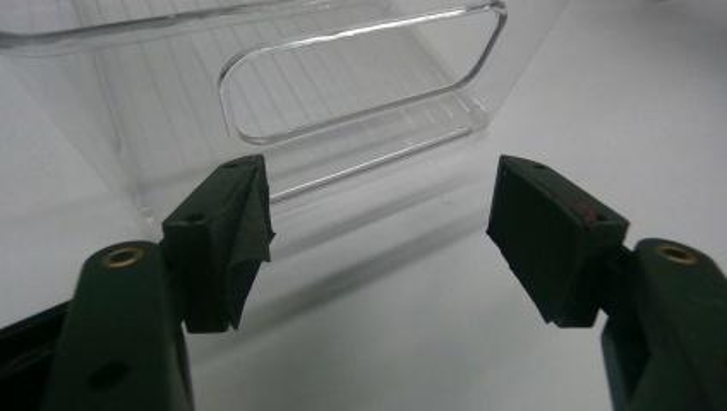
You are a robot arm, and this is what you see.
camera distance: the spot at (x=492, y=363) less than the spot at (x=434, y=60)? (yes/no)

yes

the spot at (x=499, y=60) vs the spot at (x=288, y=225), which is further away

the spot at (x=499, y=60)

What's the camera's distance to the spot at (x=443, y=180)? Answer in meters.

0.162 m

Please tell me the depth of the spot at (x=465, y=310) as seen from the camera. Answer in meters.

0.136 m

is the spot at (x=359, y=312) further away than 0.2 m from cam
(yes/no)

no

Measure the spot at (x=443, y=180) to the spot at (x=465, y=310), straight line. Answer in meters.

0.056 m

